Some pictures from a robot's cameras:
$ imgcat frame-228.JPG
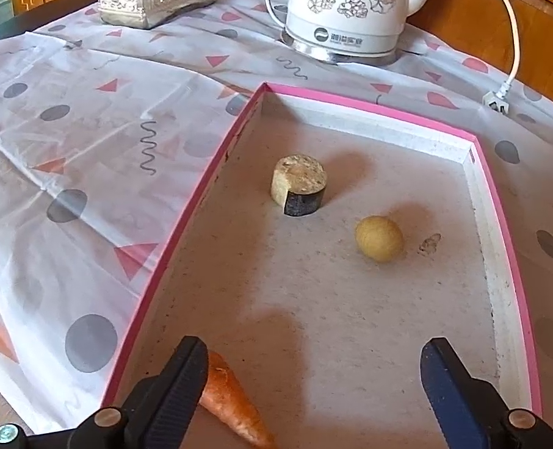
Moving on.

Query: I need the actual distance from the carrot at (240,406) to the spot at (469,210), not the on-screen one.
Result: 21.0 centimetres.
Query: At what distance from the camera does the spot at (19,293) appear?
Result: 17.9 centimetres.
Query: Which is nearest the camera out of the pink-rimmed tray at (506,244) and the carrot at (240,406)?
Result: The carrot.
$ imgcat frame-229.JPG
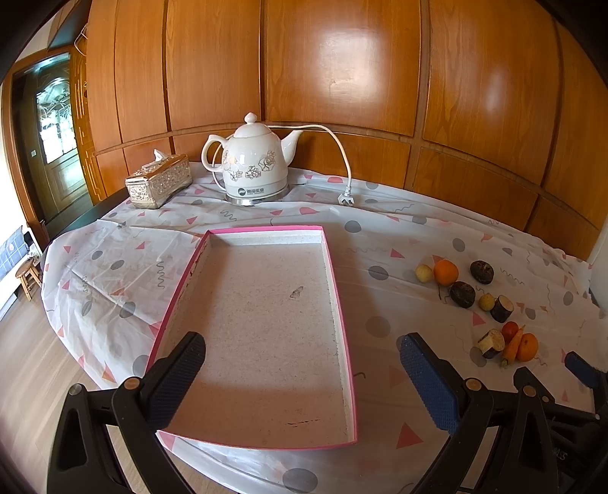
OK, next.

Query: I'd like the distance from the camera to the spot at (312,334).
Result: 23.8 centimetres.
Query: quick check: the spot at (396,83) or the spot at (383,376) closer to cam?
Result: The spot at (383,376).
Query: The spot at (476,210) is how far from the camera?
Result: 45.5 centimetres.
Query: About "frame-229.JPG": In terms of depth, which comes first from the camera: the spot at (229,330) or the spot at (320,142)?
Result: The spot at (229,330).
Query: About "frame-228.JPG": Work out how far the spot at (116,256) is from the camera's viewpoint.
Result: 19.9 centimetres.
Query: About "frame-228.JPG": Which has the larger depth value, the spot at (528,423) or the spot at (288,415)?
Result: The spot at (288,415).
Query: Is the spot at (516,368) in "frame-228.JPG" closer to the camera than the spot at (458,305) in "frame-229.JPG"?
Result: Yes.
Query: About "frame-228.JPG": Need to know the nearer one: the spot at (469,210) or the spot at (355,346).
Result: The spot at (355,346).
